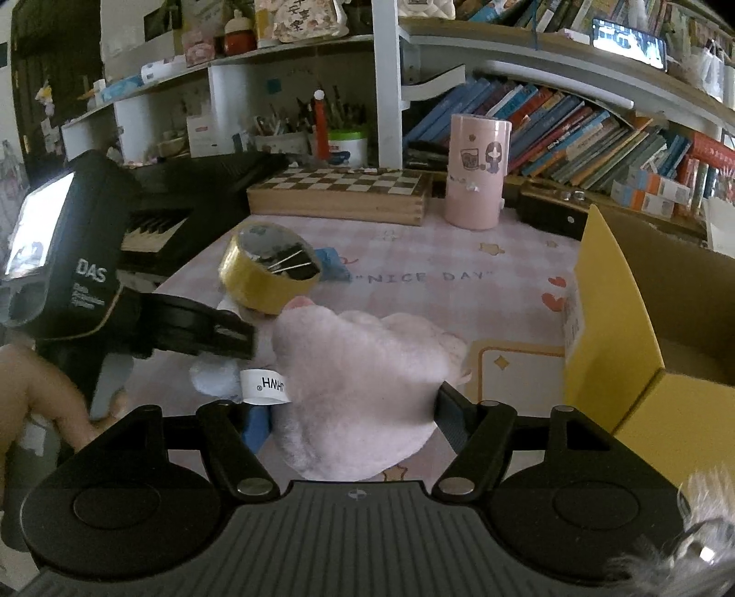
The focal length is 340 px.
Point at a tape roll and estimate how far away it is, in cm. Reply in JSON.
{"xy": [267, 271], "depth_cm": 27.5}
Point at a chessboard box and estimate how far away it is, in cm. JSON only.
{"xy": [340, 193], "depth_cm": 47.9}
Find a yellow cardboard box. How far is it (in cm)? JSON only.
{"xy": [643, 331], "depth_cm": 11.4}
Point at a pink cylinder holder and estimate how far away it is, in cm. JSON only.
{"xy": [478, 170], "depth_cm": 41.2}
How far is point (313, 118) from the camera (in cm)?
70.5
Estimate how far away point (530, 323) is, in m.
0.294
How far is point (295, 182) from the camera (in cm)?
52.9
